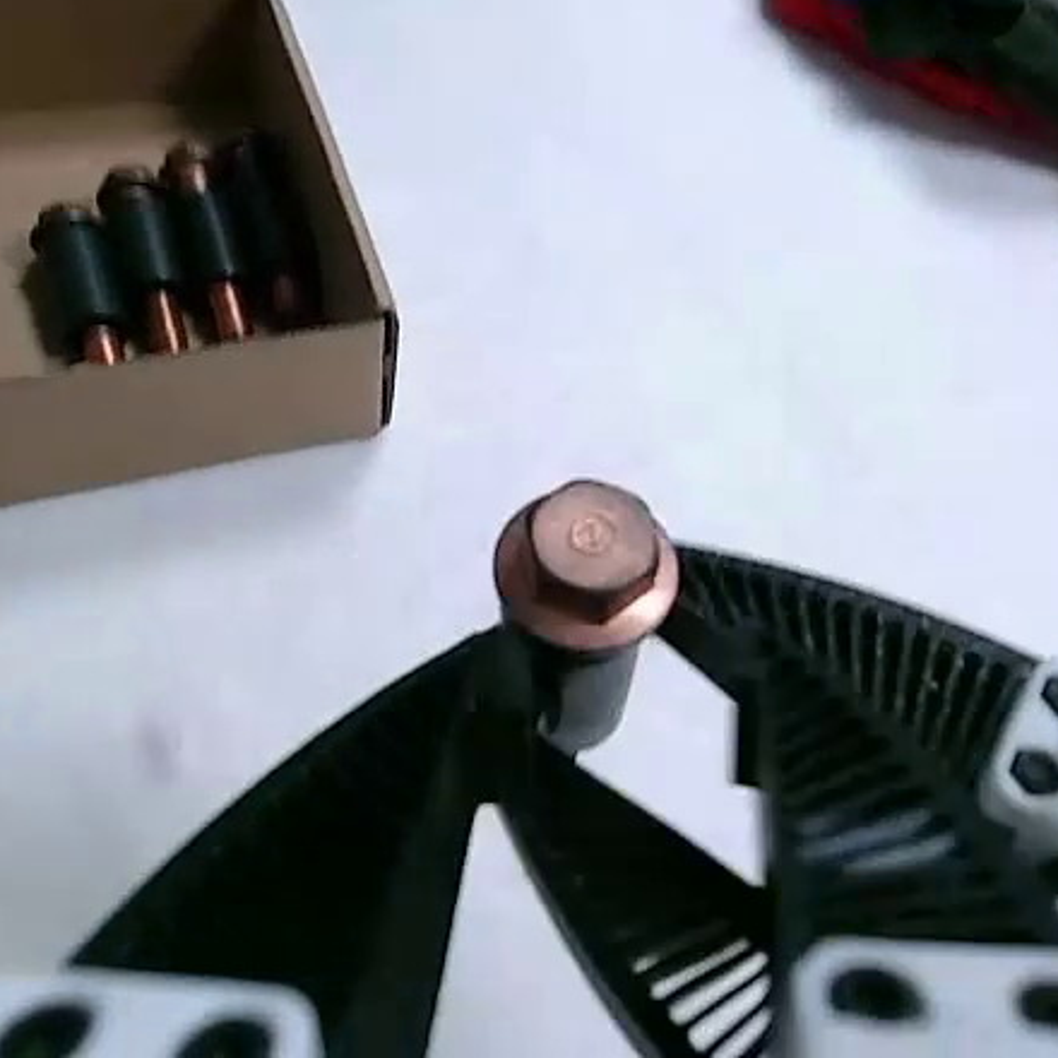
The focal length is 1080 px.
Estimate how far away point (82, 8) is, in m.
0.331
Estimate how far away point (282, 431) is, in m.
0.293
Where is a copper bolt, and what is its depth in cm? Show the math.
Location: (585, 566)
Edges: (496, 566), (676, 566)
Apparent span = 676 − 496 = 180 px
Actual span ≈ 2.1 cm
Distance from the camera = focal length × actual span ÷ apparent span = 1080 × 2.1 ÷ 180 = 12.6 cm
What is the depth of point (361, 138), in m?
0.380
